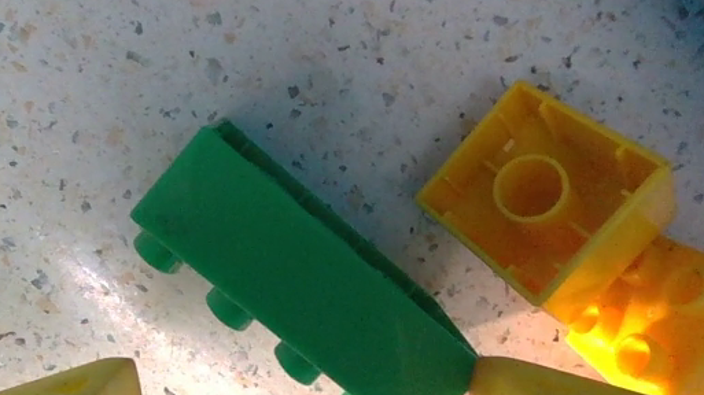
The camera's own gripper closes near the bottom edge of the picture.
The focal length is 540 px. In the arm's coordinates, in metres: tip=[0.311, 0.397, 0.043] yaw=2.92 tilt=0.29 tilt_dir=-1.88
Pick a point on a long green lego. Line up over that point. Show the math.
Long green lego: at (302, 283)
Going straight down, the gripper lands at: (305, 384)
Error right in the picture ≈ 0.000 m
Error up in the picture ≈ 0.020 m
Picture right, in the arm's axes = (cos(yaw), sin(yaw)) = (cos(2.92), sin(2.92)) = (-0.976, 0.220)
Picture up, in the arm's axes = (-sin(yaw), cos(yaw)) = (-0.220, -0.976)
Move = error right × picture right + error up × picture up = 0.000 × (-0.976, 0.220) + 0.020 × (-0.220, -0.976) = (-0.004, -0.020) m
Goal = tip + move = (0.311, 0.397) + (-0.004, -0.020) = (0.307, 0.377) m
Length of the move = √((-0.004)² + (-0.020)²) = 0.02040 m
Already lined up (within 0.02 m)? 0.02040 ≥ 0.02, so no
